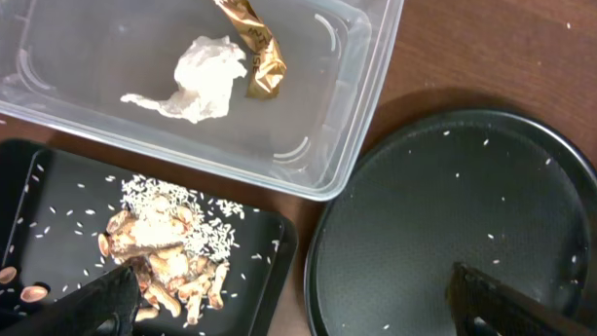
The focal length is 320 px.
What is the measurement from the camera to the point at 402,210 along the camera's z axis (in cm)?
34.8

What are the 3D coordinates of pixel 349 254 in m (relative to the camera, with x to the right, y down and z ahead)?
(0.055, 0.095, 0.345)

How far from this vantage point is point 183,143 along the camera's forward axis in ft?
1.014

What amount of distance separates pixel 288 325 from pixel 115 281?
30.2 centimetres

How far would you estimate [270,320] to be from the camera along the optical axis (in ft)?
1.079

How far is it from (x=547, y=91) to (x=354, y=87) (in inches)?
9.19

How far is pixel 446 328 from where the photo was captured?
1.200ft

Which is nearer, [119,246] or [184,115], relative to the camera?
[184,115]

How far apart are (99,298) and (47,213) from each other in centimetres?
29.8

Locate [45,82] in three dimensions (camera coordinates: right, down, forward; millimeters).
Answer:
(-238, -81, 292)

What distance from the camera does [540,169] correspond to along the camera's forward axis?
0.363 meters

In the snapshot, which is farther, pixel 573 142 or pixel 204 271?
pixel 573 142

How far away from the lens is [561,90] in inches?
14.37

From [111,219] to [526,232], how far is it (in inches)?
17.93

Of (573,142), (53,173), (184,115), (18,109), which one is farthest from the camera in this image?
(573,142)

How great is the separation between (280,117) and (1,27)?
0.262m

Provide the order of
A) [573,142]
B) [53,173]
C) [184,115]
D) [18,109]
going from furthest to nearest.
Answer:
[573,142]
[53,173]
[184,115]
[18,109]

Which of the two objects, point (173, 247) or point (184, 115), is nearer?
point (184, 115)

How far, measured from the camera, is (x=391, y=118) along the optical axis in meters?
0.341

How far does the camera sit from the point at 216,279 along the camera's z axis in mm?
326

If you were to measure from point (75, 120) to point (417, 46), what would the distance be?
349mm

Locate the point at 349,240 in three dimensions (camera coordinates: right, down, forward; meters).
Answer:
(0.055, 0.078, 0.343)

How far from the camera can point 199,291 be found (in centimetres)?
32.2
